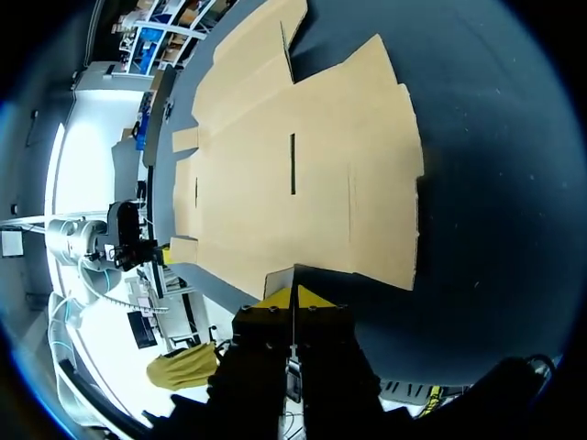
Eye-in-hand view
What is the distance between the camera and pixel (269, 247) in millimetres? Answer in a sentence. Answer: Pixel (269, 247) sits 152 mm from the camera.
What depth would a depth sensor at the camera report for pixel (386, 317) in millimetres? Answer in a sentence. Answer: Pixel (386, 317) appears at a camera distance of 90 mm.
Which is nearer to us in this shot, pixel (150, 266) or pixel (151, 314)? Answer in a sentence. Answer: Of pixel (150, 266) and pixel (151, 314), nearest the camera position is pixel (150, 266).
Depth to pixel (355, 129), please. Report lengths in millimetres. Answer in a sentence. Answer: Pixel (355, 129) lies at roughly 96 mm from the camera.
